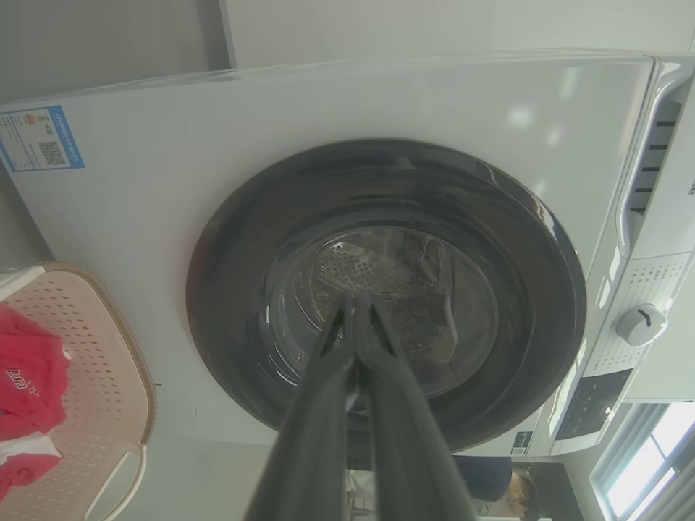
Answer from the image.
**Question:** The spot at (116, 108) — depth?
**Answer:** 38.4cm

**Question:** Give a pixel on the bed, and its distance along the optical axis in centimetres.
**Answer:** no bed in view

**Question:** Give me the range from the camera to the basket.
**Answer:** 49.6cm

**Question:** Is the separation between the spot at (517, 139) and the camera under 81cm? (yes/no)
**Answer:** yes

